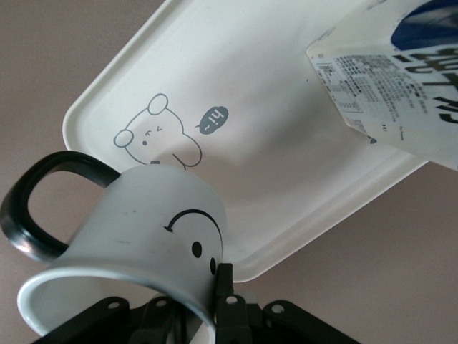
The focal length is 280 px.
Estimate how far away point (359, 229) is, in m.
0.265
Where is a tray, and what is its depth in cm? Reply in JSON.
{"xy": [213, 92], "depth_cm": 21.3}
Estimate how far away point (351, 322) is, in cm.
31.5
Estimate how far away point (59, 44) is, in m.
0.199
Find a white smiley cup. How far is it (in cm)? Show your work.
Location: (148, 240)
Endpoints: (11, 241), (222, 249)
Apparent size = sqrt((222 - 11)^2 + (249 - 241)^2) = 211 px
Real size ≈ 10.1 cm
Distance = focal length * real size / apparent size = 280 * 10.1 / 211 = 13.4 cm
